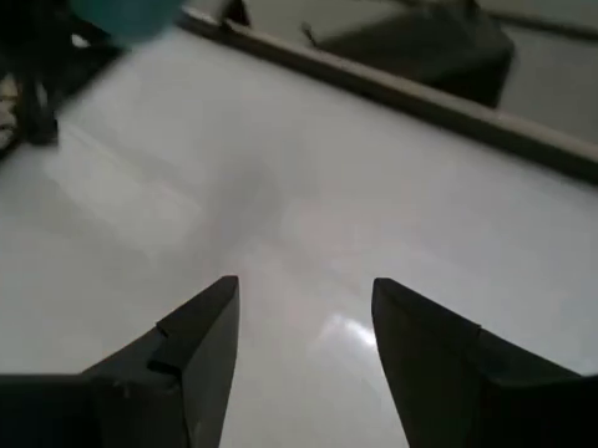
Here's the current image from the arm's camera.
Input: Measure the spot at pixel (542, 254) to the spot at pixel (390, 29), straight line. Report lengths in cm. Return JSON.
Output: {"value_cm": 72.0}
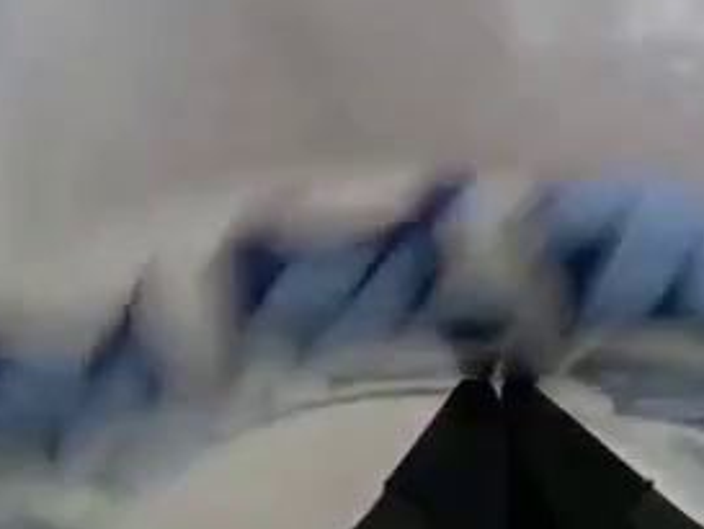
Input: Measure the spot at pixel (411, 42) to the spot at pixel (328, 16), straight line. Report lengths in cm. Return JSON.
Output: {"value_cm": 1.3}
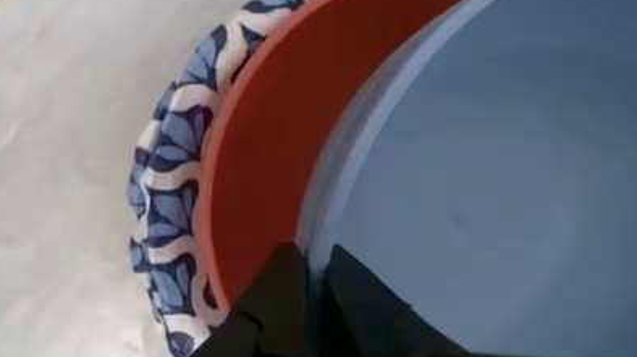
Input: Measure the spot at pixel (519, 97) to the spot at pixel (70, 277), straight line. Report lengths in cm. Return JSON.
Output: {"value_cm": 19.9}
